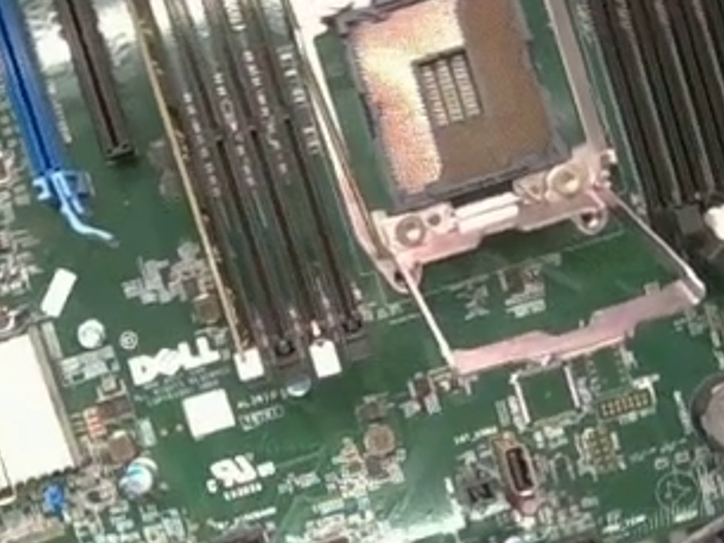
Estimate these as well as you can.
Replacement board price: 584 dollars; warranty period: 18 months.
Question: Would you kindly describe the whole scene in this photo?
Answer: The photo is a close-up of a green Dell circuit board seen at an angle. A processor socket with an open metal frame sits near the top, with long dark slots on both sides of it. Small electronic components, connectors and white printed markings cover the rest of the board.

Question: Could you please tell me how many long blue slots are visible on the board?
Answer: There is one long blue slot visible.

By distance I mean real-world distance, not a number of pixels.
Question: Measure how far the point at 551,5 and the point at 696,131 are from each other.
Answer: Approximately 55mm.

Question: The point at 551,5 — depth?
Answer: Approximately 277mm.

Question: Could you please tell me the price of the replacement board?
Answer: 584 dollars

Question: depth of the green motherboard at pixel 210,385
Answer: Approximately 274mm.

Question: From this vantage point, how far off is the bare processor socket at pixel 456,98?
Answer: Approximately 276mm.

